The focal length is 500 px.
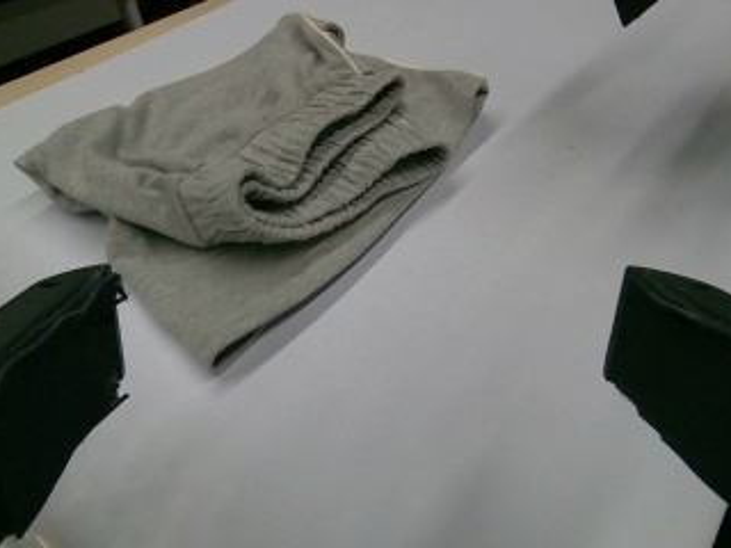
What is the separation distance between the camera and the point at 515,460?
0.175 meters

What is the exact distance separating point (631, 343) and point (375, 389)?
0.123 m

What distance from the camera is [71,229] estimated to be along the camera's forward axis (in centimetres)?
26.5

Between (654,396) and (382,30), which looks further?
(382,30)

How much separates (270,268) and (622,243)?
0.553 feet

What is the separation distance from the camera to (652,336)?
7.9cm

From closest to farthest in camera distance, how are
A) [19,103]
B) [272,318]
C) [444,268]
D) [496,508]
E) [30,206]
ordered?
[496,508] < [272,318] < [444,268] < [30,206] < [19,103]

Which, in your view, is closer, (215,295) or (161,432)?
(161,432)

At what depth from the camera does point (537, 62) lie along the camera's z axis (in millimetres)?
379

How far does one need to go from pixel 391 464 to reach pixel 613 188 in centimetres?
19.5

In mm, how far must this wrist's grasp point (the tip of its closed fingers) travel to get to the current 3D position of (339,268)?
113

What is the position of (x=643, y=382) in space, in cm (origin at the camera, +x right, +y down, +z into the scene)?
(4.4, 1.7, 8.2)

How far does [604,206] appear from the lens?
266 mm

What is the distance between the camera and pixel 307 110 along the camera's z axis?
26.7 centimetres

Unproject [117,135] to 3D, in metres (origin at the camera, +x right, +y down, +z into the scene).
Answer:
(-0.144, -0.080, 0.276)

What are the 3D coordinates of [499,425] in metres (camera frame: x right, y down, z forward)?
(0.048, 0.055, 0.184)

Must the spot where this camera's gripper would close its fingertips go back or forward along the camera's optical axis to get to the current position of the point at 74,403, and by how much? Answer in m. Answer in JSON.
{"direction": "back", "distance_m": 0.041}

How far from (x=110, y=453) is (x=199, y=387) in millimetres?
40

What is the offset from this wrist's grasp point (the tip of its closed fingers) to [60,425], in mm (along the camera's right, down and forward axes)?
(-46, 15, -44)

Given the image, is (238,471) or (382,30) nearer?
(238,471)

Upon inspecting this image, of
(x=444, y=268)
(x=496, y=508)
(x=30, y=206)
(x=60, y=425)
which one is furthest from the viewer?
(x=30, y=206)

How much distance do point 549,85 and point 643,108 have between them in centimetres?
6.1

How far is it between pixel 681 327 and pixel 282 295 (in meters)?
0.160

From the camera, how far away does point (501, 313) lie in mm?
219

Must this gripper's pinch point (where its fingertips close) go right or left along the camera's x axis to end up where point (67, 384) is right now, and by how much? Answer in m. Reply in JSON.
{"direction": "left", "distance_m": 0.046}

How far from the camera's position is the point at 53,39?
152.9 centimetres

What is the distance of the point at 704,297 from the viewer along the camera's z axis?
77mm
